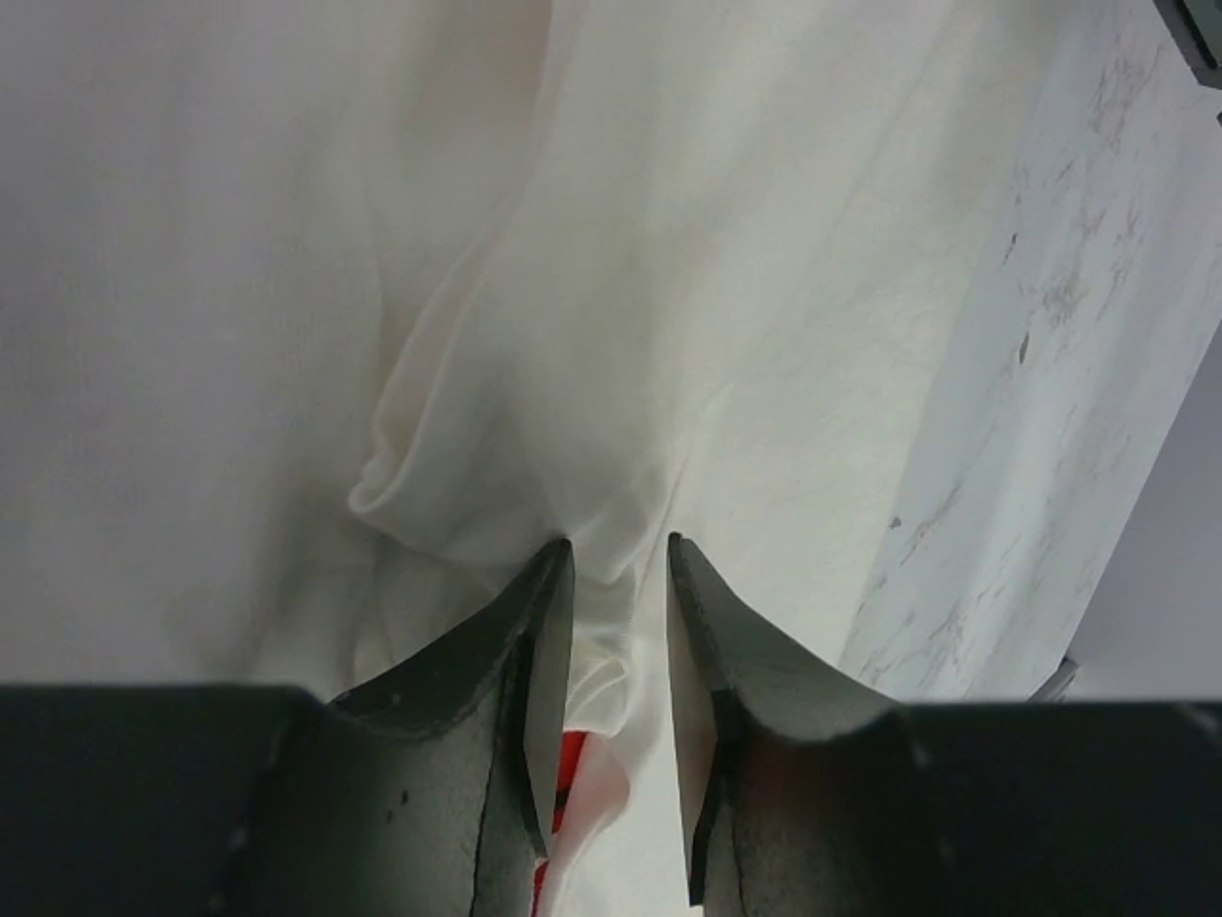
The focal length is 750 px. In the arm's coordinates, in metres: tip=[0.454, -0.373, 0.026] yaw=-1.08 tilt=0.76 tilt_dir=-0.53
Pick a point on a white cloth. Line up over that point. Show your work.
White cloth: at (625, 262)
Spot straight below the gripper: (605, 549)
Error right in the image ≈ 0.010 m
Error up in the image ≈ 0.056 m
Image right, in the arm's axes = (cos(yaw), sin(yaw)) = (cos(-1.08), sin(-1.08)) = (0.471, -0.882)
Image up, in the arm's axes = (-sin(yaw), cos(yaw)) = (0.882, 0.471)
Move = error right · image right + error up · image up = 0.010 · (0.471, -0.882) + 0.056 · (0.882, 0.471) = (0.054, 0.018) m
New position = tip + move = (0.454, -0.373) + (0.054, 0.018) = (0.508, -0.355) m
Length of the move = √(0.054² + 0.018²) = 0.057 m
Lined up to begin with (within 0.02 m)? 0.057 ≥ 0.02, so no
